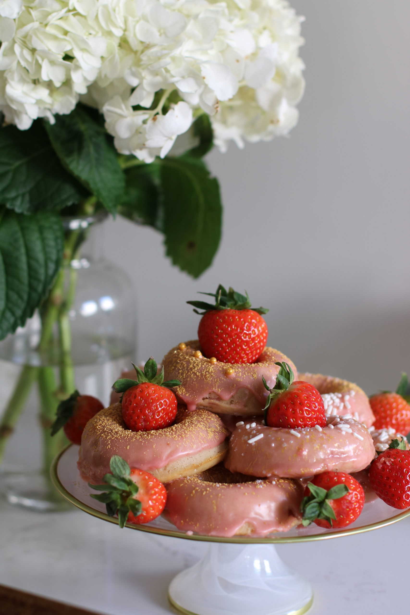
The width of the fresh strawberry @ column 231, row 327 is 1.6 inches.
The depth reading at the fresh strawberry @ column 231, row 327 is 19.5 inches.
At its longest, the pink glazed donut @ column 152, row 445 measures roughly 3.0 inches.
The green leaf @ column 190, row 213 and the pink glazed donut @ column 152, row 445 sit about 10.0 inches from each other.
